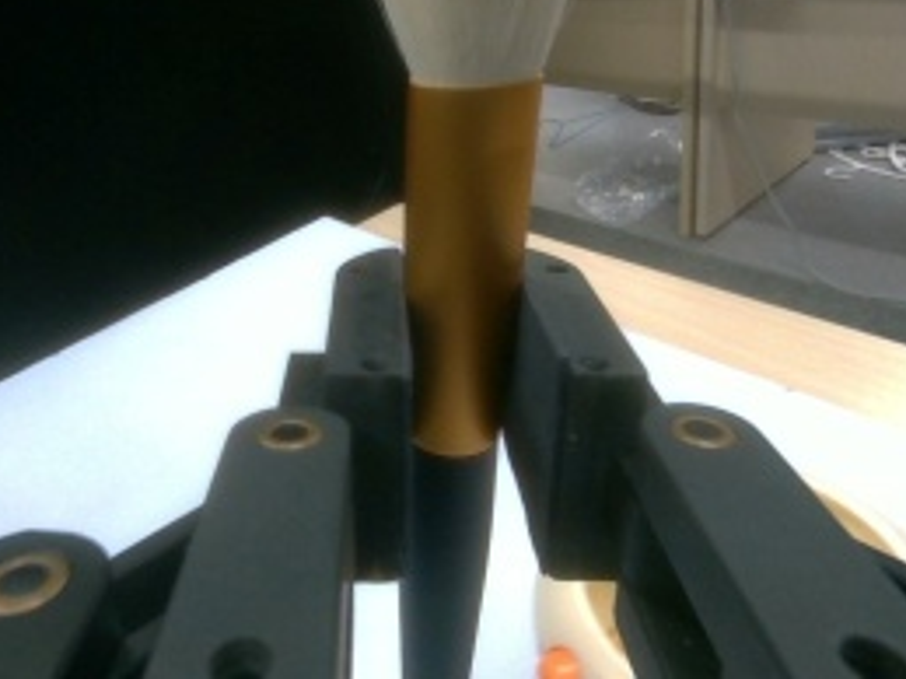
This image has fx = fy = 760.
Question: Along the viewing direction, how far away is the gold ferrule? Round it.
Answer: 8 cm

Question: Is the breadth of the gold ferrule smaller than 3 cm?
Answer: yes

